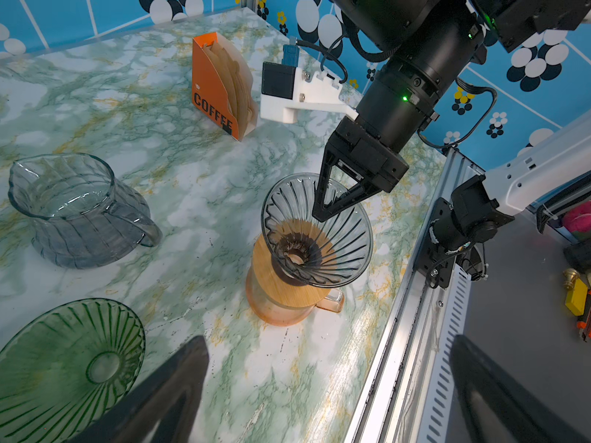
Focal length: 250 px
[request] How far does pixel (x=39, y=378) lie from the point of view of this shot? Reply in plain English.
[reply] Seen from the camera, pixel (x=39, y=378) lies at a depth of 25.5 centimeters.
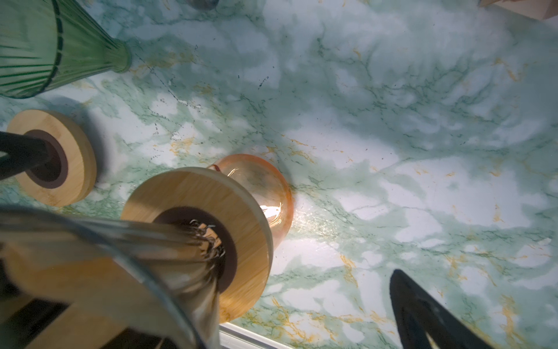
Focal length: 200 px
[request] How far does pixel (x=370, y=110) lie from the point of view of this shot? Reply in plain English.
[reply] Seen from the camera, pixel (x=370, y=110) lies at a depth of 18.6 centimeters.
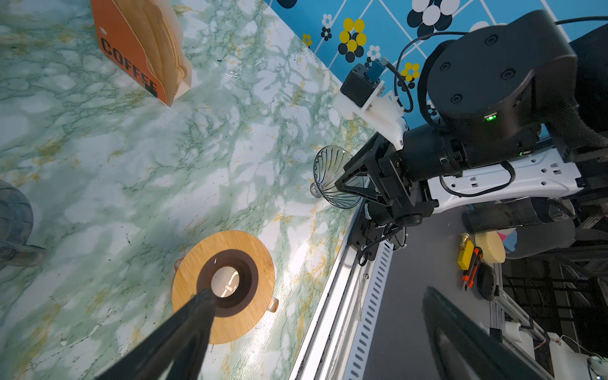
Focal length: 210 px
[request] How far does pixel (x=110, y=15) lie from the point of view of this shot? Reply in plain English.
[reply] Seen from the camera, pixel (x=110, y=15) lies at a depth of 26.4 centimeters.
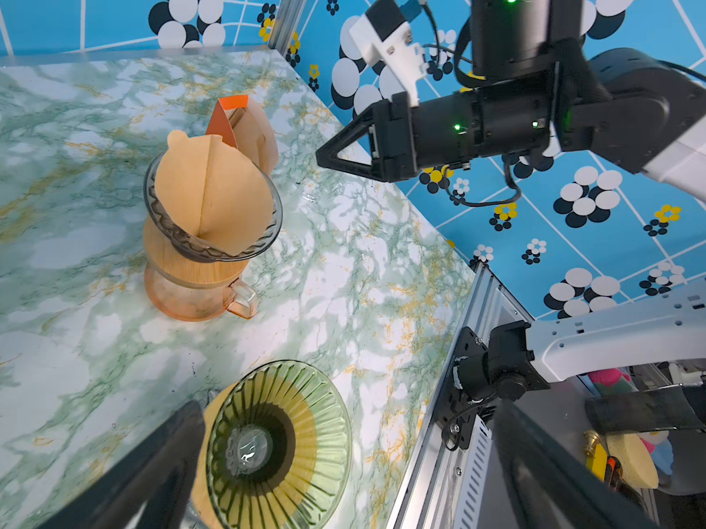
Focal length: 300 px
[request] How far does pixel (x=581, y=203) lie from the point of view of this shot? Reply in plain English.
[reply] Seen from the camera, pixel (x=581, y=203) lies at a depth of 59.2 centimeters.
